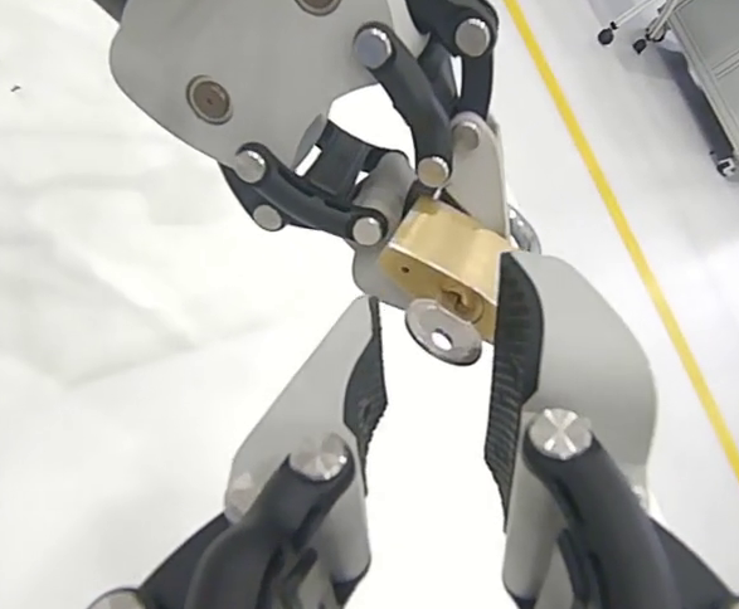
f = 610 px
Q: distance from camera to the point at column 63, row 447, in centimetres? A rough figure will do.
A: 26 cm
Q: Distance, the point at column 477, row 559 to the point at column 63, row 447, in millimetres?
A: 232 mm
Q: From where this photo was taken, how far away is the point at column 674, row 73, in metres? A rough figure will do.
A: 3.07 m
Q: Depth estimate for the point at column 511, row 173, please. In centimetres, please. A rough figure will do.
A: 188 cm
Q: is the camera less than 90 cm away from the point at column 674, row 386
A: Nope
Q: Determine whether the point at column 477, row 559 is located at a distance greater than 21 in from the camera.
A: Nope
